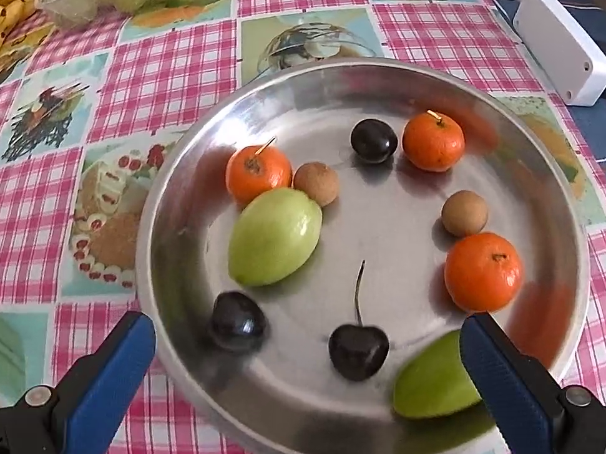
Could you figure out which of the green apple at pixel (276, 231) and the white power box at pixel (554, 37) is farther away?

the white power box

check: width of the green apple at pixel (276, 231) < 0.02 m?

no

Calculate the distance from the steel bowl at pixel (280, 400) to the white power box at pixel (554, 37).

0.326 m

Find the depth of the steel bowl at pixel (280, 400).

0.161 m

